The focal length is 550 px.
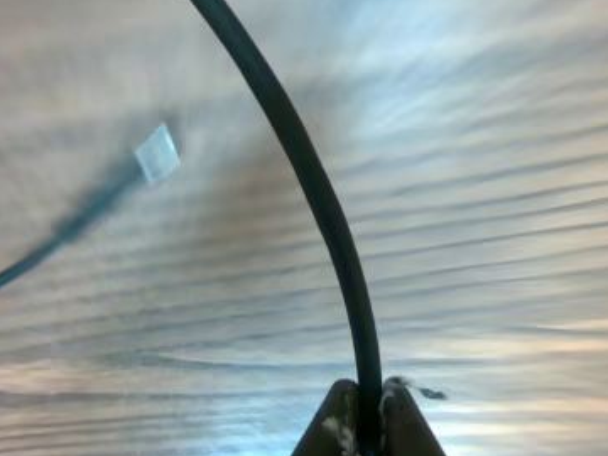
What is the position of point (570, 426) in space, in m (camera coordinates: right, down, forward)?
(0.111, 0.083, 0.217)

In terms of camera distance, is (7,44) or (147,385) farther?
(147,385)

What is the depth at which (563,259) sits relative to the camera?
0.674 ft

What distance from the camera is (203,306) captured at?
20.8 cm

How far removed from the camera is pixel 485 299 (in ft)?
0.682

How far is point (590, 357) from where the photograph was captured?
0.212 meters

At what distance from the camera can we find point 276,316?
20.8cm

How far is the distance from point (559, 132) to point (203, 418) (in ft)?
0.568

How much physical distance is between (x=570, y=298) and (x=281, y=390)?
11.9 cm

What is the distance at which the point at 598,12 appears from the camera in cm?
19.0

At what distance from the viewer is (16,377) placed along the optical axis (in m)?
0.212

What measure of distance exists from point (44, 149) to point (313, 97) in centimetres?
9.3

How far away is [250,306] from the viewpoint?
20.8 cm

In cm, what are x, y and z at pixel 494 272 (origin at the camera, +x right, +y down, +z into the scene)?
(7.4, 1.7, 20.6)

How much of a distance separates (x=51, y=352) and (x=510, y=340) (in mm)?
172

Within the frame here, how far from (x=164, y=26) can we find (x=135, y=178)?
2.08 inches

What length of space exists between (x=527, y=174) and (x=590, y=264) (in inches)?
1.79

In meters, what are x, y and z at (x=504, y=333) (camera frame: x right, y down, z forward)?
(0.079, 0.042, 0.210)

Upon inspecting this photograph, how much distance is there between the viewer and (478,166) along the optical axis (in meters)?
0.199
